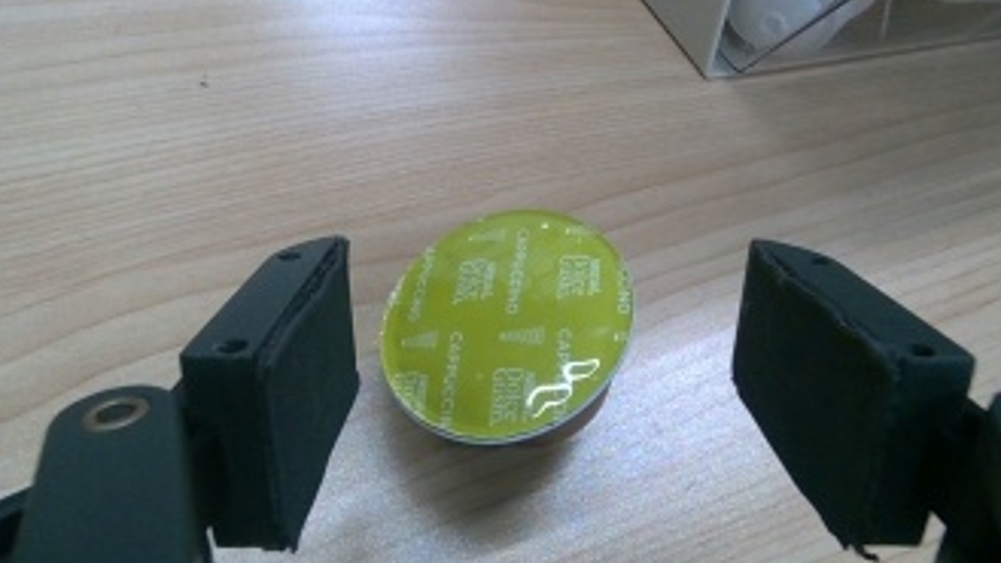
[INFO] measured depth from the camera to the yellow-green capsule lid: 12.4 centimeters.
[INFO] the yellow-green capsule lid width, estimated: 4.6 centimeters.
